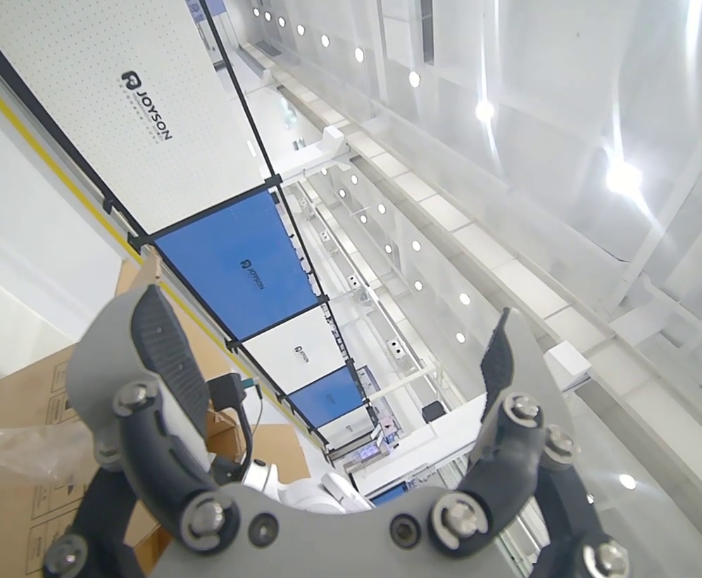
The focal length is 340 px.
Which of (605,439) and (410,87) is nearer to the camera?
(605,439)

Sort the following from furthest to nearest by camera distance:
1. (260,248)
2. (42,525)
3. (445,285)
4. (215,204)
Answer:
(445,285)
(260,248)
(215,204)
(42,525)

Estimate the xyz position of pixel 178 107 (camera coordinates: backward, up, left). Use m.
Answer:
(-1.967, 1.105, 1.048)

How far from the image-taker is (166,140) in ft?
6.77

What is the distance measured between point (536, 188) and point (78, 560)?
19.550ft

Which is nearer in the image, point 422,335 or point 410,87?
point 410,87

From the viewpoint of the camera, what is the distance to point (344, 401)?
16.792ft

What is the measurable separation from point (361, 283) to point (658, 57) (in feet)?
18.91

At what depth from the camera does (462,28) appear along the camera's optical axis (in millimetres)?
4696

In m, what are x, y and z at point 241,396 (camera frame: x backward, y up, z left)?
(-0.355, -0.117, 0.117)

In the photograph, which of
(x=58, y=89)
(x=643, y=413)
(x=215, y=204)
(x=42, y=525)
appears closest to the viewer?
(x=42, y=525)

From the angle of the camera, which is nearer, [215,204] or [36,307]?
[36,307]

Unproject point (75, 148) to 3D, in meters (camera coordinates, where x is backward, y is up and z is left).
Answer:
(-1.882, 0.853, 1.656)

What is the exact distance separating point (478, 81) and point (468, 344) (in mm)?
4731

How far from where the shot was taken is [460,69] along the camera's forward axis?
5082 mm

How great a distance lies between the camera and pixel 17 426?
27.2 cm

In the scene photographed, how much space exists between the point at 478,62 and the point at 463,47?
33.2 centimetres

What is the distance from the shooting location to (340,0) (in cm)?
610.0

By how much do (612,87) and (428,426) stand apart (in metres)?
5.44

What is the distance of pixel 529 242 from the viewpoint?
18.078 feet

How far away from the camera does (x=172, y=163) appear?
2167 millimetres

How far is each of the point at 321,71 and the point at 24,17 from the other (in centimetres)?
775.3

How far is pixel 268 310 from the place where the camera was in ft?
11.23
